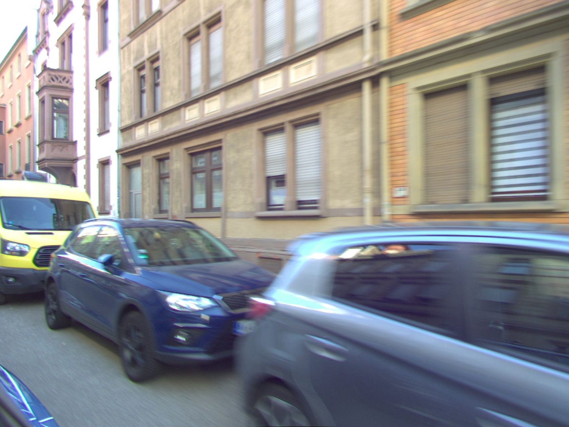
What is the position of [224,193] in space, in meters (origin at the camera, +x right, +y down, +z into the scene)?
(-1.77, -0.58, 10.59)

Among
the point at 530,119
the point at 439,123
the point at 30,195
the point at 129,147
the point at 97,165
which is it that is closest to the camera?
the point at 530,119

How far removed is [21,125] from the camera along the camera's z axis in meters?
25.2

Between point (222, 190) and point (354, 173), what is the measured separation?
407cm

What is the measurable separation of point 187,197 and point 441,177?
24.9ft

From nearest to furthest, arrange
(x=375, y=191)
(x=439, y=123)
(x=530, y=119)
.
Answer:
1. (x=530, y=119)
2. (x=439, y=123)
3. (x=375, y=191)

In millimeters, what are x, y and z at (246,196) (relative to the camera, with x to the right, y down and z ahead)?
(-937, -408, 8937)

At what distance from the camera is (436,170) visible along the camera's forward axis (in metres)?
5.84

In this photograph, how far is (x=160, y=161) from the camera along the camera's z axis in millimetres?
12306

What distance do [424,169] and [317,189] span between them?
7.67 ft

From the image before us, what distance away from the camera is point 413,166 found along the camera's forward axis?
233 inches

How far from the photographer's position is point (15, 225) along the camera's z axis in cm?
797

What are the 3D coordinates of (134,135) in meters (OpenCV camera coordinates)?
(-5.53, -2.79, 13.32)

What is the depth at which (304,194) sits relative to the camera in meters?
7.78

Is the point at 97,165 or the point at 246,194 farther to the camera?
the point at 97,165

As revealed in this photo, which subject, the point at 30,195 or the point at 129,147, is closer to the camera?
the point at 30,195

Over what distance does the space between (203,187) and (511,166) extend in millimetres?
8476

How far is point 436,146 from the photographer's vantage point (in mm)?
5827

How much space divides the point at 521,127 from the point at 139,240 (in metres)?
5.57

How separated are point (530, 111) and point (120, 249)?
594 cm

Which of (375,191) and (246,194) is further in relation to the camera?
(246,194)

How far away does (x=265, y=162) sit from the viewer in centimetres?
866

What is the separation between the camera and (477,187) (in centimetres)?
522
